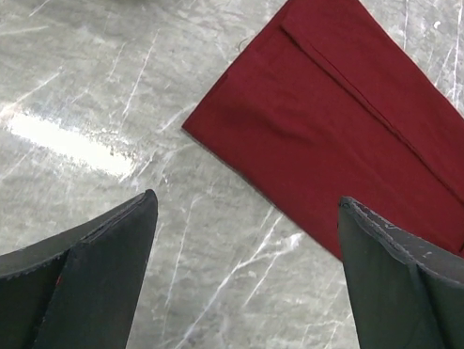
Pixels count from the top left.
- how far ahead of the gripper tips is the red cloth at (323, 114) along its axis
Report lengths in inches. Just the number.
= 8.5
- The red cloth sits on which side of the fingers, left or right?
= right
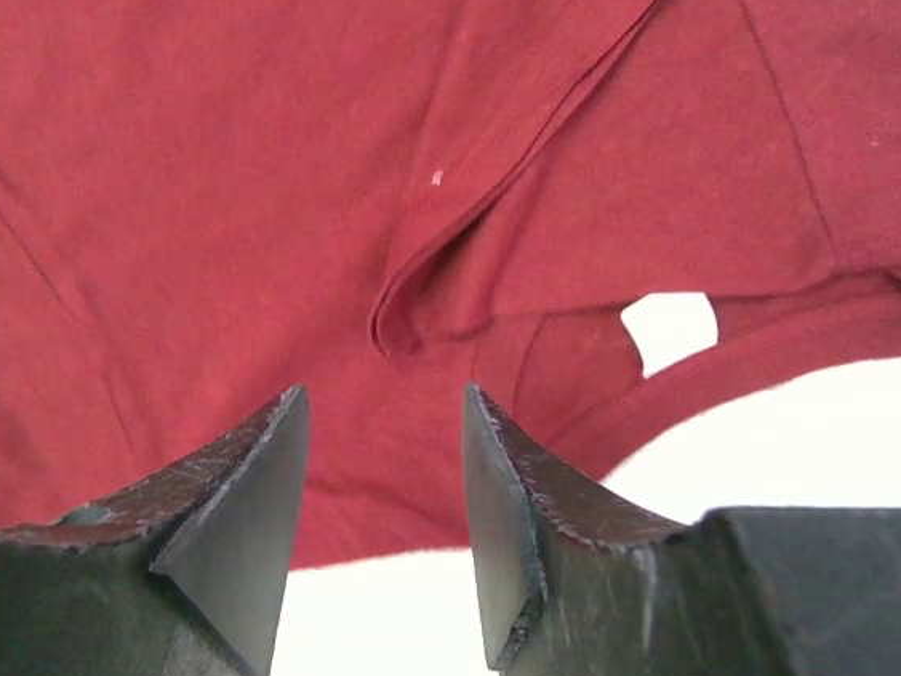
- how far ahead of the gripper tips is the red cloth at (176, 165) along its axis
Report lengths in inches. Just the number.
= 5.1
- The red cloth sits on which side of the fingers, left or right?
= left
